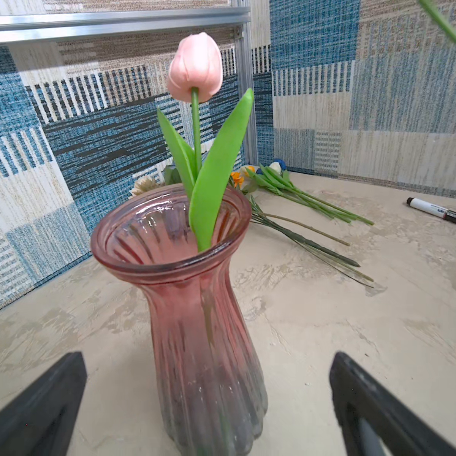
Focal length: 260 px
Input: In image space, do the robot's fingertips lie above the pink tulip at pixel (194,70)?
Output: no
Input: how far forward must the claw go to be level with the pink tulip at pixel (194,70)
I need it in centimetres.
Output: 11.9
